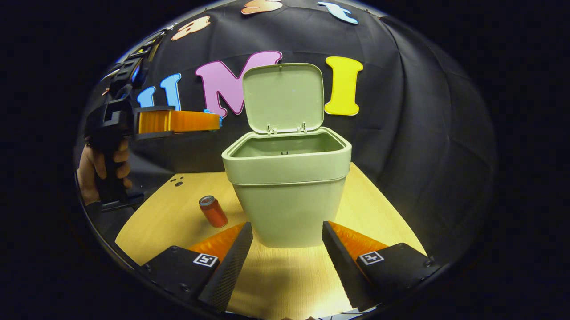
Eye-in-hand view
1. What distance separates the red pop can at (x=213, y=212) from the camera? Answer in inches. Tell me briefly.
Somewhere near 14.3 inches.
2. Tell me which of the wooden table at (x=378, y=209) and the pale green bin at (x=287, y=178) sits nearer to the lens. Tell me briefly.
The pale green bin is closer.
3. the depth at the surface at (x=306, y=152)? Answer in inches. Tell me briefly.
Looks like 14.6 inches.
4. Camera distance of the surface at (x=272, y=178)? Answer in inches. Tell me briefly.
Roughly 7.3 inches.
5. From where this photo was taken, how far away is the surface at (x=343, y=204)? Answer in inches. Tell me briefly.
Roughly 16.8 inches from the viewpoint.
